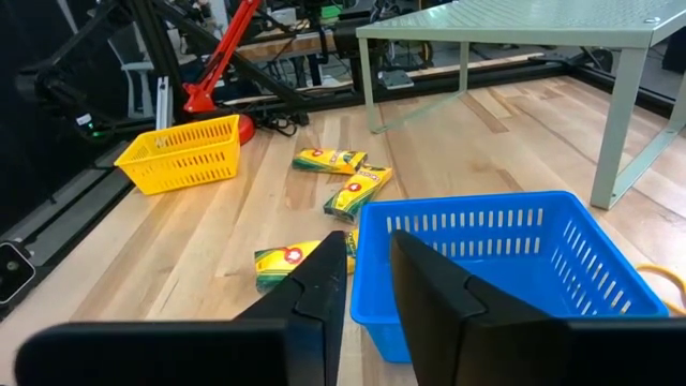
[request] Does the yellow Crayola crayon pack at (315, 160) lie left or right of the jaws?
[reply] Confirmed: left.
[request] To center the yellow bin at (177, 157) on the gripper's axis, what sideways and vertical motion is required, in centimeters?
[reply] You'd move 22.2 cm left and 6.2 cm down.
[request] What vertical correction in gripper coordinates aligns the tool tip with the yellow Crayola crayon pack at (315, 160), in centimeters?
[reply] It's 6.9 cm down.
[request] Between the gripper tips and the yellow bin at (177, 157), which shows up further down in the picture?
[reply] In the picture, the gripper tips appear further down.
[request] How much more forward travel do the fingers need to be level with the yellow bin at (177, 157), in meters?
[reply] It's 0.333 m.
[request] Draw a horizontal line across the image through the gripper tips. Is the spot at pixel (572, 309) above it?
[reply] No.
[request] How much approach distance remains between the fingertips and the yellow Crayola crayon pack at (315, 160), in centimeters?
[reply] Approximately 34.3 cm.
